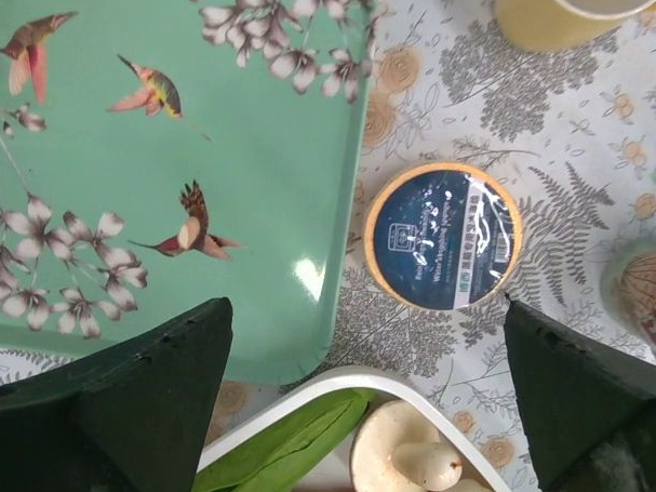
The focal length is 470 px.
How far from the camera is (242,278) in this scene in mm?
355

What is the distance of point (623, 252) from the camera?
325mm

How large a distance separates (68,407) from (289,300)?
282 mm

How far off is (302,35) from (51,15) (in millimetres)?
174

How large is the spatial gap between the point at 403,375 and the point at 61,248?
27.6 centimetres

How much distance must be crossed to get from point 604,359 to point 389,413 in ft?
0.826

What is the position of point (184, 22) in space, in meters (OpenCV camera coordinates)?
(-0.099, -0.156, 0.334)

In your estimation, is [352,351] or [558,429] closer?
[558,429]

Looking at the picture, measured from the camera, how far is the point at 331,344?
361 millimetres

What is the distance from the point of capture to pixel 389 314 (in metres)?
0.354

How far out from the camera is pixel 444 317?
35.2cm

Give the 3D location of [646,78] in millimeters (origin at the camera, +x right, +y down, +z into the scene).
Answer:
(233, -123, 317)

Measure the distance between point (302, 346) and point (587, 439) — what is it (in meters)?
0.283

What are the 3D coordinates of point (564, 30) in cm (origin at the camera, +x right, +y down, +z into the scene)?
(13.4, -12.2, 25.0)

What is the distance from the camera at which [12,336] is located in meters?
0.371

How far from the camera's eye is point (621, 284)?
0.306 metres

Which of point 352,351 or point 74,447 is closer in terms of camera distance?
point 74,447

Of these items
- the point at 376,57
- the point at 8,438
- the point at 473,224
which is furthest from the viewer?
the point at 376,57

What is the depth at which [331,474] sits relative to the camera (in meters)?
0.358

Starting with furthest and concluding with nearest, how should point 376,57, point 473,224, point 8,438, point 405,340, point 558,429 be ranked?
point 405,340 → point 376,57 → point 473,224 → point 558,429 → point 8,438

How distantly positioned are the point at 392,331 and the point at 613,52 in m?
0.261

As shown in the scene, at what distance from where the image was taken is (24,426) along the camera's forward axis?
0.065 meters

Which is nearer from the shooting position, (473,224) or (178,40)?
(473,224)
